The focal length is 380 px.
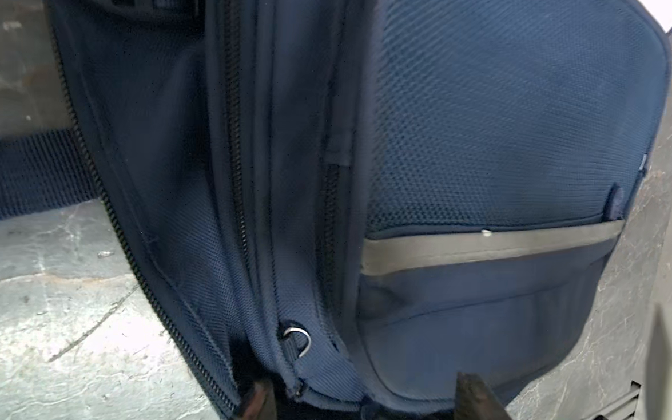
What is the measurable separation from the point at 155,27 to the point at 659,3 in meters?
0.249

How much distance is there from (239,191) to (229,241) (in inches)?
0.64

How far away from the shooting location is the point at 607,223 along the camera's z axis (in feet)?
0.633

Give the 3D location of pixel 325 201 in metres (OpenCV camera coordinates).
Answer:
(-0.002, -0.003, 0.110)

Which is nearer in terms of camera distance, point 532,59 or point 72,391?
point 532,59

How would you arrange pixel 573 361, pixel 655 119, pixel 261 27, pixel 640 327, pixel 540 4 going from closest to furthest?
pixel 261 27
pixel 540 4
pixel 655 119
pixel 573 361
pixel 640 327

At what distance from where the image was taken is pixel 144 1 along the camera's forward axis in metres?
0.107

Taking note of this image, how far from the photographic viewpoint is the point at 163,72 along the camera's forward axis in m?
0.112

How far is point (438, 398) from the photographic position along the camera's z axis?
0.134 metres

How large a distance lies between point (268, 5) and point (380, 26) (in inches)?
1.11

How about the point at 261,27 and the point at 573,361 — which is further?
the point at 573,361

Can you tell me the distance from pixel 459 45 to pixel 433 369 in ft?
0.324

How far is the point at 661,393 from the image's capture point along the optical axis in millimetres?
89

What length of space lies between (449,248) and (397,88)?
2.08 inches

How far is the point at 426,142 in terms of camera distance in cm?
11.1

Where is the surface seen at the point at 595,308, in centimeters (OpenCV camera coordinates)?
(31.8, 11.2, 45.0)

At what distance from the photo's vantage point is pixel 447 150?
0.381 feet

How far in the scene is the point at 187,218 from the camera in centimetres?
11.9

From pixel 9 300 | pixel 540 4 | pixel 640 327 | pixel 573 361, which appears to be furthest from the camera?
pixel 640 327

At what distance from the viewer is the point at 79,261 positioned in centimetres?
15.2

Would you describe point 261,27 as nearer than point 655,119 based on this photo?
Yes

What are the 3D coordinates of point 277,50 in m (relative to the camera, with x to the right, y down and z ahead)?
(-0.015, -0.038, 0.098)

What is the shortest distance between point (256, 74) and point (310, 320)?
0.235ft
